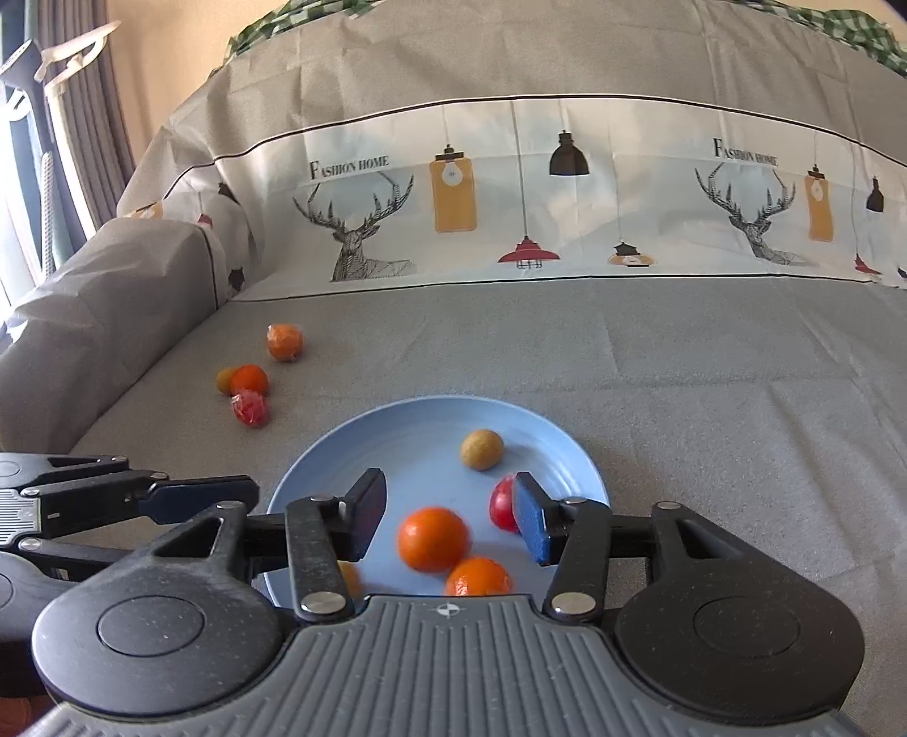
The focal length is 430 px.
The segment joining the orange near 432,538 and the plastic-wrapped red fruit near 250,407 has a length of 8.4 inches.
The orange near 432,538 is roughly 1.5 inches across.
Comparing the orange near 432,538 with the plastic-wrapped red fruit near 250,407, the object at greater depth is the plastic-wrapped red fruit.
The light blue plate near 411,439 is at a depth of 11.8 inches.
